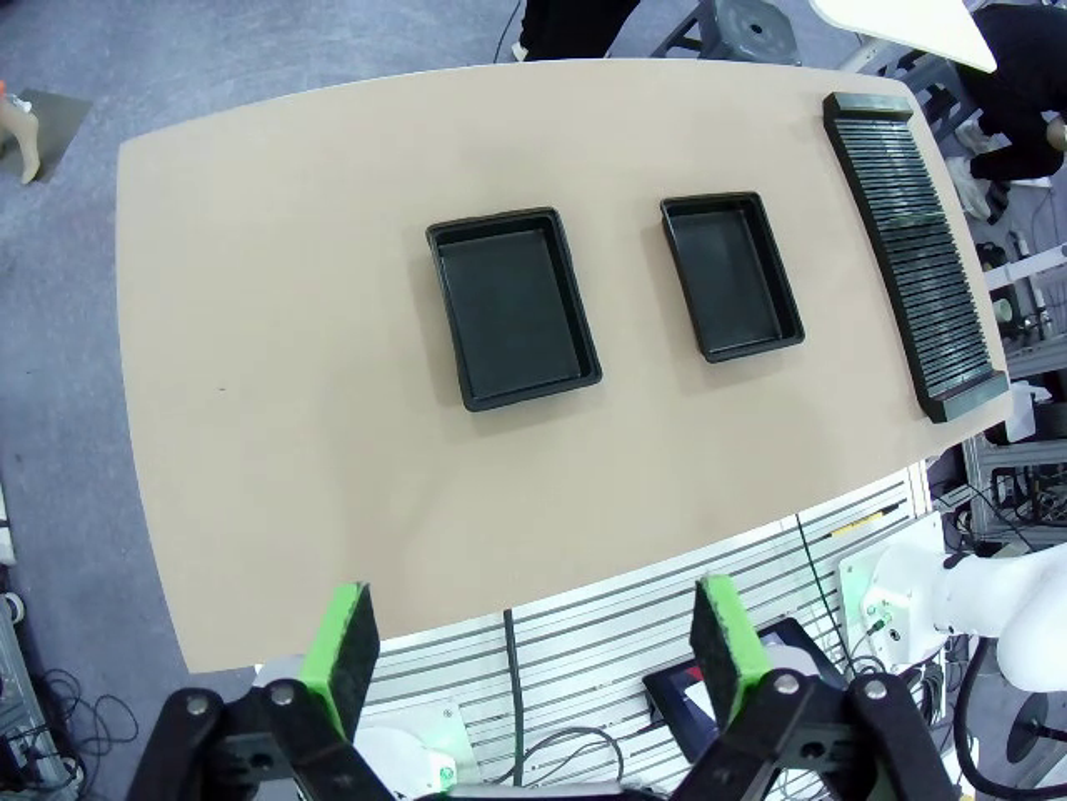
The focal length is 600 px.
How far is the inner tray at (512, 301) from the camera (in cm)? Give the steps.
Physical size ~ 18.9 cm
Edge pixels: (492, 216), (534, 396)
Size in the image = sqrt((534 - 492)**2 + (396 - 216)**2) = 185 px
Depth = focal length * physical size / size in the image = 600 * 18.9 / 185 = 61.3 cm
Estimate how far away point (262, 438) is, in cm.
54.4
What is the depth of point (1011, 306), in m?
1.854
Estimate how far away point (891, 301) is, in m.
0.715
